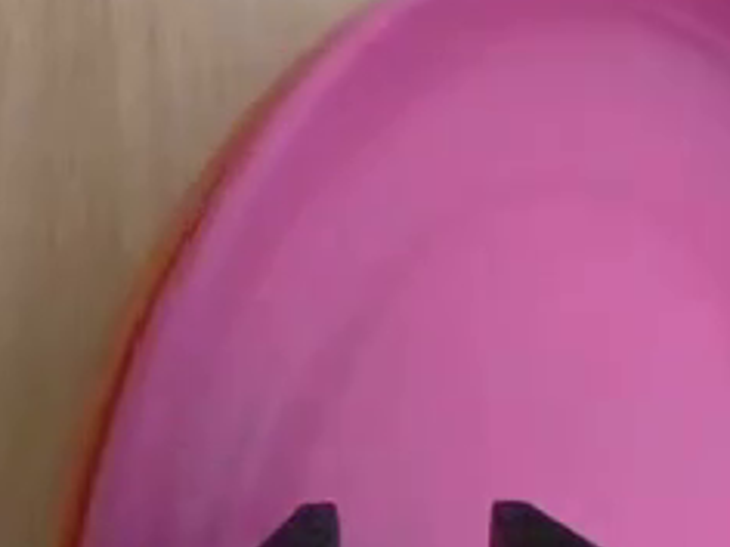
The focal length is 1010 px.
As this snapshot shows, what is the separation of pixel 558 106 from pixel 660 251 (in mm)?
34

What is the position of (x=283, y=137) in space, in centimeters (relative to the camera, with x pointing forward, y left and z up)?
(12.0, 1.0, 1.6)

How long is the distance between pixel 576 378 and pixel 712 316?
0.032m

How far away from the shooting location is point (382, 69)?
13.2 centimetres

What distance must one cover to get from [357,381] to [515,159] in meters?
0.043

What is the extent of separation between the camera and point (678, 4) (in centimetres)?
15.9

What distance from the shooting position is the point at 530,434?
157 mm

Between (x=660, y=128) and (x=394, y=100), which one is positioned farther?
(x=660, y=128)

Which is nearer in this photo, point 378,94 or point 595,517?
point 378,94

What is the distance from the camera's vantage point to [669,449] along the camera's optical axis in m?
0.172

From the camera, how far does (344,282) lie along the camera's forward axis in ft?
0.448

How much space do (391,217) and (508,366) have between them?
1.28 inches

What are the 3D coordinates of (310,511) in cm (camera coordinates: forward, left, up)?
(10.1, 0.6, -2.5)

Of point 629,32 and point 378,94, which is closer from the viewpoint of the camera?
point 378,94

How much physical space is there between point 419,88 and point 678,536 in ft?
0.295

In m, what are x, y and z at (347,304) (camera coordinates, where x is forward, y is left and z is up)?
(0.137, 0.002, -0.004)

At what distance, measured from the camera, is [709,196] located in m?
0.174

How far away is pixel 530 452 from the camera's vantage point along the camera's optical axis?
157mm

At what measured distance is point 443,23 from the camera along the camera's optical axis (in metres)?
0.137

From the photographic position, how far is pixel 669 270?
6.81 inches
